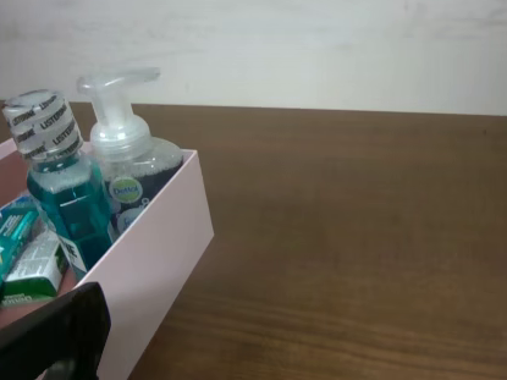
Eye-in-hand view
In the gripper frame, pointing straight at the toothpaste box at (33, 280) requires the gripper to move down.
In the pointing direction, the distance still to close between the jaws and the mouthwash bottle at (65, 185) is 11.8 centimeters.
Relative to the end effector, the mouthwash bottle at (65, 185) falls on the left.
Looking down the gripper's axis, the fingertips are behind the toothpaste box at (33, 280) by 16.1 centimeters.
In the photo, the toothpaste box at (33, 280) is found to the left of the gripper.
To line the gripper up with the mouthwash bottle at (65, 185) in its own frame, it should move 12.8 centimeters left and 3.2 centimeters down.
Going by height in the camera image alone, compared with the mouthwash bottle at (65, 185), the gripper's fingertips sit lower.
